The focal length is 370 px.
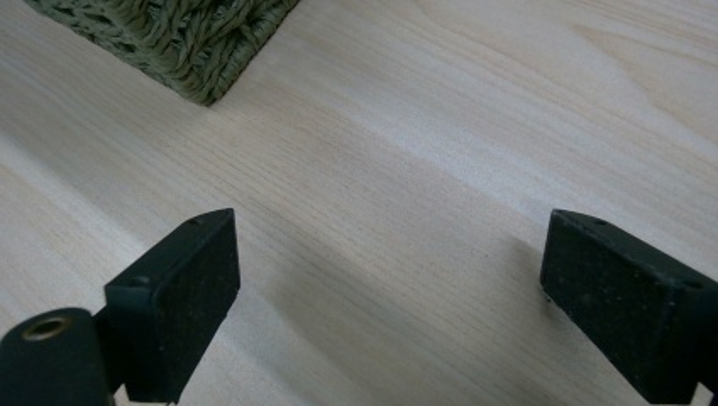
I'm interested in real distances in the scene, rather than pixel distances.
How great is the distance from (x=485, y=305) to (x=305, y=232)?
0.057 m

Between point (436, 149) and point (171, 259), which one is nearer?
point (171, 259)

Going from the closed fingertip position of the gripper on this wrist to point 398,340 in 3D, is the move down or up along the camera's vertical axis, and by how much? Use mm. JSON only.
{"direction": "down", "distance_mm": 32}

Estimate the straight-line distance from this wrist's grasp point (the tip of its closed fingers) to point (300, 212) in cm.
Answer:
2.8

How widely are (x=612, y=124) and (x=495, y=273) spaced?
2.38 inches

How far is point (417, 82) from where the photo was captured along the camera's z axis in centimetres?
12.5

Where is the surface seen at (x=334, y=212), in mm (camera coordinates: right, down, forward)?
(-8, 3, 116)

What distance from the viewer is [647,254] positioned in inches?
2.61

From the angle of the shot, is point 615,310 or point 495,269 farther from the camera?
point 495,269

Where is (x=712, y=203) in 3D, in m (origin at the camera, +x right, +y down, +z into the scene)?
(0.101, 0.000, 0.104)

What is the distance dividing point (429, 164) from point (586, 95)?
5.6 centimetres

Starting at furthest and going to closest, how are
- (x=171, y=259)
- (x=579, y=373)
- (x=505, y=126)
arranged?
1. (x=505, y=126)
2. (x=579, y=373)
3. (x=171, y=259)

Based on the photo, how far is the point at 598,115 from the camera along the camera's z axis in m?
0.115

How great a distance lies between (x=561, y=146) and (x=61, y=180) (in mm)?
170

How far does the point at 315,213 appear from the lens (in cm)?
11.6

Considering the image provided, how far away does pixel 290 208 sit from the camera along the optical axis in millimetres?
118

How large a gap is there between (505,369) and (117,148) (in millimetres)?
145

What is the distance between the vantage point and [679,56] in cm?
11.8

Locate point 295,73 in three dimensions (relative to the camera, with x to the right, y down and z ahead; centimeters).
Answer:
(-2.3, -4.6, 13.2)

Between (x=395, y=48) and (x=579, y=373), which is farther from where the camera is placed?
(x=395, y=48)

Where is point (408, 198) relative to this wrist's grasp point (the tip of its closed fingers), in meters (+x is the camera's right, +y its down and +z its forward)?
(0.007, -0.008, 0.002)

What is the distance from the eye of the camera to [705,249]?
0.332 feet

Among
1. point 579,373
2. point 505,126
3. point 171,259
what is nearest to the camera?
point 171,259

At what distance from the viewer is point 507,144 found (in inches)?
4.56

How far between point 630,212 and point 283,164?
4.18 inches

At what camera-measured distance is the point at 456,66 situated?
0.411 ft

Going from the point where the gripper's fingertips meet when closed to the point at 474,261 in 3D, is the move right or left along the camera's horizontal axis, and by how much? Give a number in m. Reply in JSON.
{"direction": "right", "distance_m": 0.025}
